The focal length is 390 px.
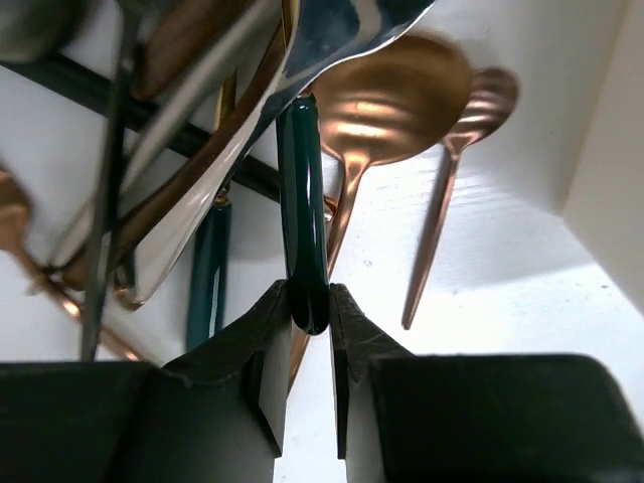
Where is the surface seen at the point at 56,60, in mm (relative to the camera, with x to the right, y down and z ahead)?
(-72, -50, 104)

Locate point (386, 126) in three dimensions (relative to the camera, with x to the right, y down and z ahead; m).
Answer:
(0.019, -0.038, 0.123)

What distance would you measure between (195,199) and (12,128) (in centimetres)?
5.9

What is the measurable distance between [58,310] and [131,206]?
2.40 inches

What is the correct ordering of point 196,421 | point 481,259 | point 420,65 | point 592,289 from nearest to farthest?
point 196,421 < point 420,65 < point 481,259 < point 592,289

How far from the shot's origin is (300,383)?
0.209 metres

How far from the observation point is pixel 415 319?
0.638ft

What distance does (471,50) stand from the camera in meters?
0.124

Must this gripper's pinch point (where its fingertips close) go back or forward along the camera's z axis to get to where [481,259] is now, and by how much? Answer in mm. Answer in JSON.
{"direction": "forward", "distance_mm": 29}

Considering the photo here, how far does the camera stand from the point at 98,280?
0.458 feet

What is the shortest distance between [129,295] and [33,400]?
114 millimetres

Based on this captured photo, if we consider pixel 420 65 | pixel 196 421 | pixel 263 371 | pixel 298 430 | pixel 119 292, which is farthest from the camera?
pixel 298 430

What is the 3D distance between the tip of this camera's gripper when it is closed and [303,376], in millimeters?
77

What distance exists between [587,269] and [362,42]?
167 mm

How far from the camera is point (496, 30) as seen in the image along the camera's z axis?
0.122m

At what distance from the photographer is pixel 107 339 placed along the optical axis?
0.166 meters

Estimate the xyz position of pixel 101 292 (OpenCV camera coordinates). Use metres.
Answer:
(-0.082, 0.017, 0.143)

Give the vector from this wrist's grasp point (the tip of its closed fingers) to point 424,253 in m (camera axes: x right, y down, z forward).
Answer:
(0.048, -0.014, 0.020)

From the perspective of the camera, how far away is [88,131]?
0.388ft

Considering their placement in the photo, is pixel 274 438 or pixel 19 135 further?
pixel 19 135

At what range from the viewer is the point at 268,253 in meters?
0.156

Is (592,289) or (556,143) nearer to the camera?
(556,143)

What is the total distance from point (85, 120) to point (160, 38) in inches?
1.38

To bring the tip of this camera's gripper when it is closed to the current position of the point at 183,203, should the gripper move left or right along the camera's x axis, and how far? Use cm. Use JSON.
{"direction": "left", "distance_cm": 3.5}

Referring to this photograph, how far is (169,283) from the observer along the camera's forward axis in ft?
0.512

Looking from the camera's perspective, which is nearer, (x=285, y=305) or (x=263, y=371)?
(x=263, y=371)
